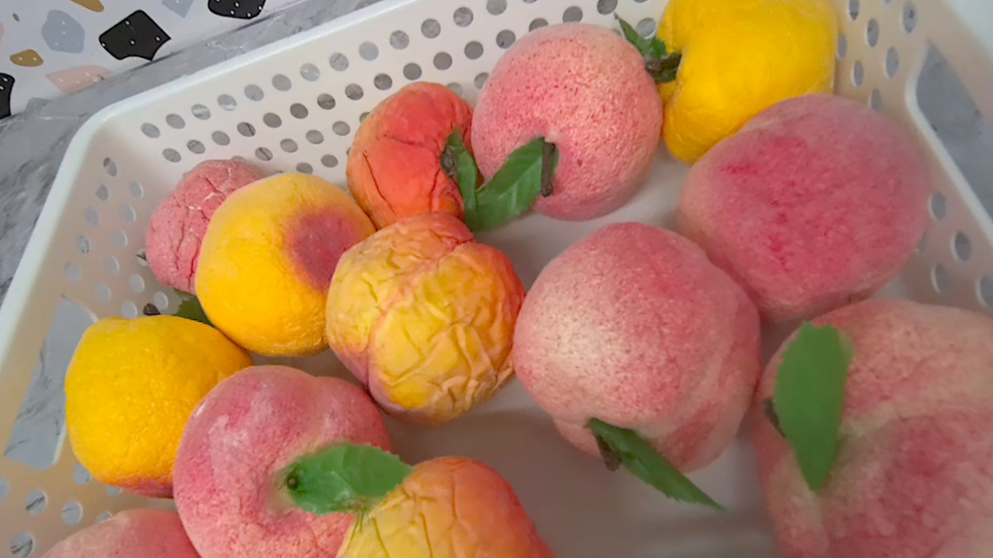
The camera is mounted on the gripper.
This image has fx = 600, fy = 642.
Looking from the camera, on which side of the pink-red peach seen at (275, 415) would you find the green leaf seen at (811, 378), right or left?
Right

Loading items starting from the right side of the image, is the pink-red peach loaded after or before the green leaf?
After

